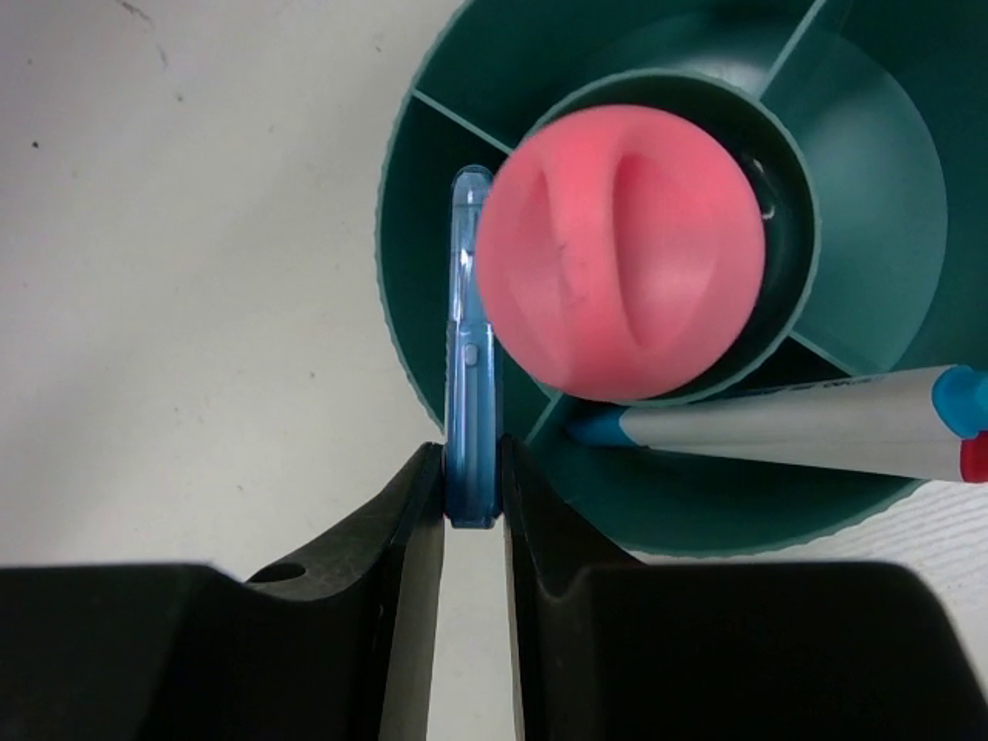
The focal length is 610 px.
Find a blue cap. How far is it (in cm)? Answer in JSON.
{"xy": [962, 386], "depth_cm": 10.2}
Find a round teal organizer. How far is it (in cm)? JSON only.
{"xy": [872, 91], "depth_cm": 16.7}
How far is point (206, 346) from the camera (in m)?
0.33
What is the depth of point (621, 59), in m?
0.18
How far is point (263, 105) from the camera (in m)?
0.28
